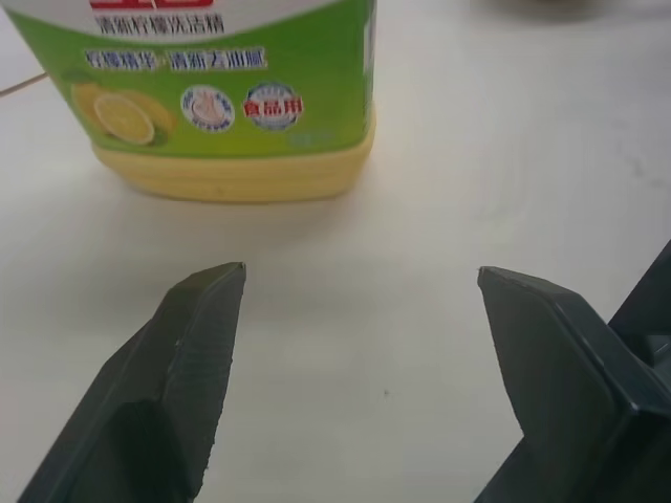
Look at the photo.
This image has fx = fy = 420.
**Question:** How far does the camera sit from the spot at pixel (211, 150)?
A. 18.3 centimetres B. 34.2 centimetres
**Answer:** A.

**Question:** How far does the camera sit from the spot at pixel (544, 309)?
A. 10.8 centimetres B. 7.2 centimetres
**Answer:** B.

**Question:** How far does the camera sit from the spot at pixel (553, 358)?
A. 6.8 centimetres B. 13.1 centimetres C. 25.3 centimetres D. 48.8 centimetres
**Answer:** A.

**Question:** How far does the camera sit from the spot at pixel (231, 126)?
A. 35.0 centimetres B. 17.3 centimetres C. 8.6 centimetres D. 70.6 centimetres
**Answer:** B.

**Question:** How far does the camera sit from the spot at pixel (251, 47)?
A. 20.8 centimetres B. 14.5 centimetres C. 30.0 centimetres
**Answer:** B.

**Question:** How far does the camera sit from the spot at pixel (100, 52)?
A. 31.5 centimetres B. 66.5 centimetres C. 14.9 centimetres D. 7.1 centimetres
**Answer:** C.

